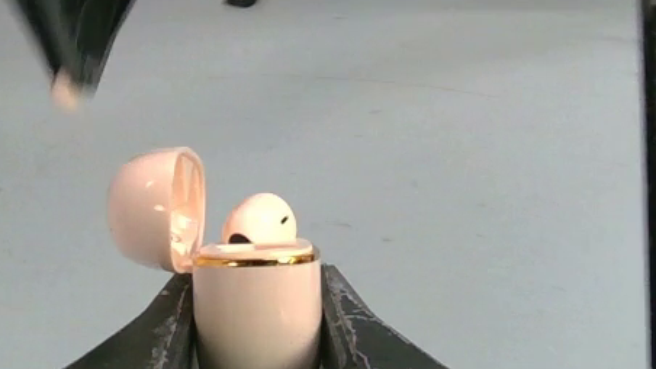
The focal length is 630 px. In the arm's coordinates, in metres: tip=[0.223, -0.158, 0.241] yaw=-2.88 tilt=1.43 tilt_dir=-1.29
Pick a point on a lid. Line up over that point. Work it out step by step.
Lid: at (157, 188)
Going straight down, the gripper lands at: (264, 279)
Gap right in the picture ≈ -0.010 m
Gap up in the picture ≈ -0.005 m (as if seen from straight overhead; perspective puts the point's pixel above the landing spot)
Picture right, in the arm's axes = (cos(yaw), sin(yaw)) = (cos(-2.88), sin(-2.88)) = (-0.966, -0.259)
Picture up, in the arm's axes = (-sin(yaw), cos(yaw)) = (0.259, -0.966)
Move = gap right · picture right + gap up · picture up = -0.010 · (-0.966, -0.259) + (-0.005) · (0.259, -0.966) = (0.008, 0.007) m
New position = tip + move = (0.223, -0.158) + (0.008, 0.007) = (0.231, -0.151) m
Distance to move = √(0.008² + 0.007²) = 0.011 m
Lined up already (within 0.02 m)? 0.011 < 0.02, so yes
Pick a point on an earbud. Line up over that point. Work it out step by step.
Earbud: at (260, 224)
Going straight down, the gripper lands at: (264, 279)
Gap right in the picture ≈ 0.003 m
Gap up in the picture ≈ 0.002 m
Picture right, in the arm's axes = (cos(yaw), sin(yaw)) = (cos(-2.88), sin(-2.88)) = (-0.966, -0.259)
Picture up, in the arm's axes = (-sin(yaw), cos(yaw)) = (0.259, -0.966)
Move = gap right · picture right + gap up · picture up = 0.003 · (-0.966, -0.259) + 0.002 · (0.259, -0.966) = (-0.002, -0.003) m
New position = tip + move = (0.223, -0.158) + (-0.002, -0.003) = (0.221, -0.161) m
Distance to move = √((-0.002)² + (-0.003)²) = 0.004 m
Lined up already (within 0.02 m)? 0.004 < 0.02, so yes
